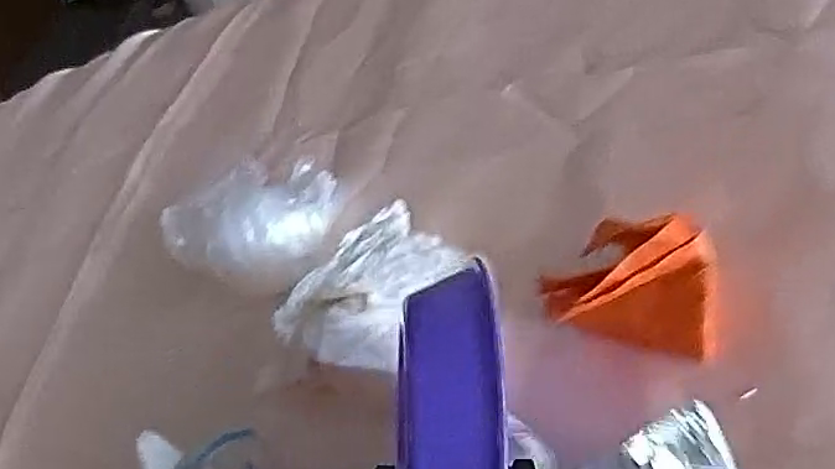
### With the gripper fingers opening to 8 cm, is the orange folded paper @ column 643, row 288 too wide to fit between them? Yes or no?
No

### With the orange folded paper @ column 643, row 288 as the fixed target, is the purple plastic bowl @ column 449, row 430 moved down or up in the image?
Up

### Which direction, right or left, gets the purple plastic bowl @ column 449, row 430 over to the orange folded paper @ column 643, row 288?
Right

### Moving the crumpled white tissue horizontally to reach the orange folded paper @ column 643, row 288: right or left?
Right

### Compared with the crumpled white tissue, is the purple plastic bowl @ column 449, row 430 closer to the camera or farther from it?
Closer

### Would carrying the orange folded paper @ column 643, row 288 to the purple plastic bowl @ column 449, row 430 move it farther from the camera or closer to the camera?
Closer

